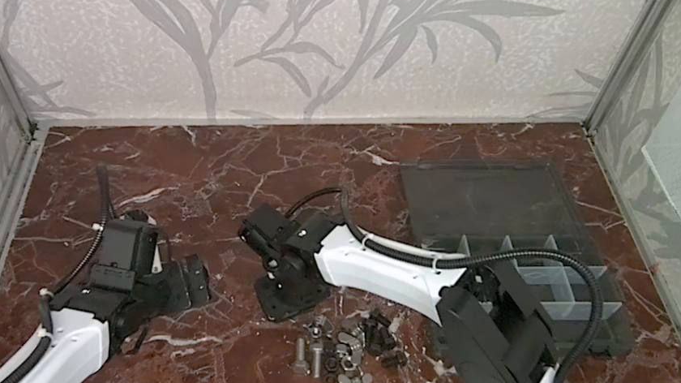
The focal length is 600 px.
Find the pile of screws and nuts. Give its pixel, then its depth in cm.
(343, 354), 91.2 cm
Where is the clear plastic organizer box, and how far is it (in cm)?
(473, 209), 110.4 cm
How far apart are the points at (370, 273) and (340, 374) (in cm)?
31.0
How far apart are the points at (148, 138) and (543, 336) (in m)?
0.86
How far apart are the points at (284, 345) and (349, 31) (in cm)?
57.8
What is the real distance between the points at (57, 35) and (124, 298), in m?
0.66
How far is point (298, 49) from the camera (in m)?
1.14
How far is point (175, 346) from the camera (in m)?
0.93
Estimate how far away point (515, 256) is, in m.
0.55
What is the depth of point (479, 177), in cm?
115.3
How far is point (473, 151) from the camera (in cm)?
119.4
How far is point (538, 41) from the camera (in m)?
1.14
